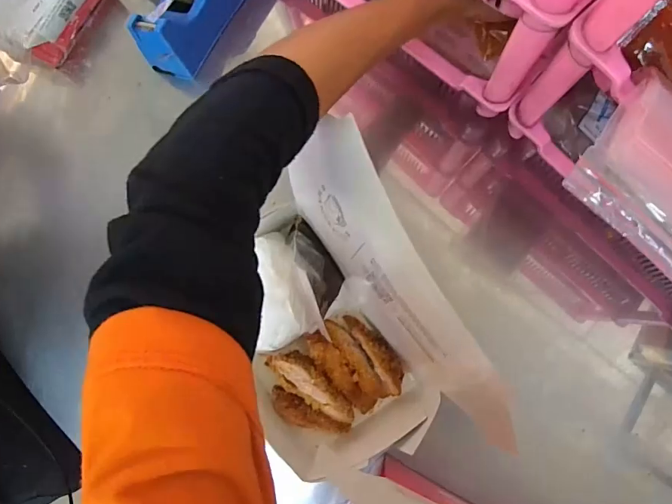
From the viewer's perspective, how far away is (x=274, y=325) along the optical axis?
1.155ft

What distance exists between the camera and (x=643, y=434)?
119.5 centimetres

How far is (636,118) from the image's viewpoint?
0.604 feet

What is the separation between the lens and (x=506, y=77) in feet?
0.950

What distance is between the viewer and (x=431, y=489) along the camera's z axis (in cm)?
34.6

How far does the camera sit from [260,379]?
398mm
